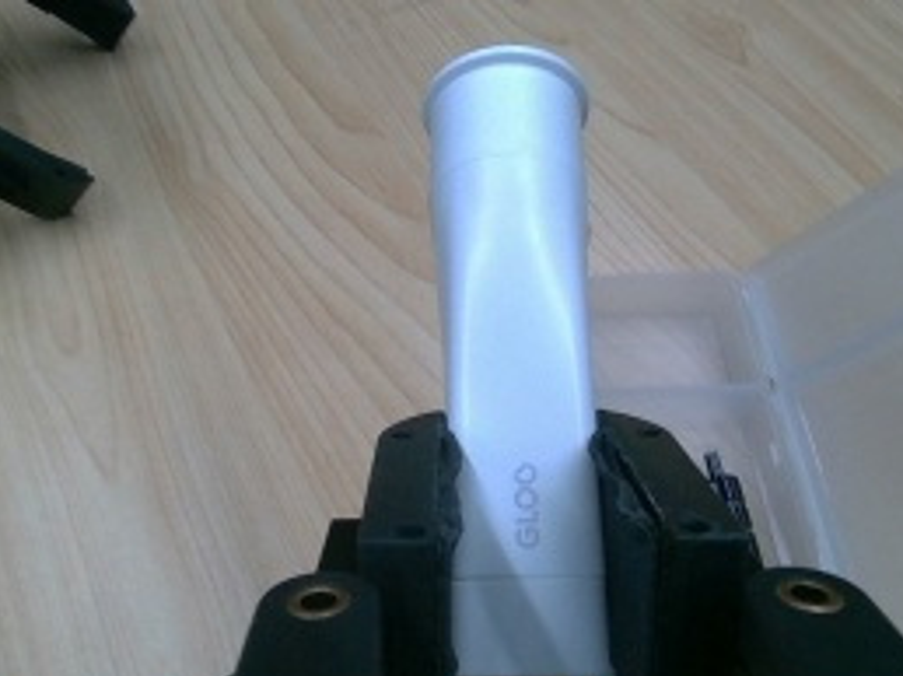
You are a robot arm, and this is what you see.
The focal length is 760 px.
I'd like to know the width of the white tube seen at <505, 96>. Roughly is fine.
Roughly 2 cm
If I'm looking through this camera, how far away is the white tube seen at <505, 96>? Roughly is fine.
Roughly 12 cm
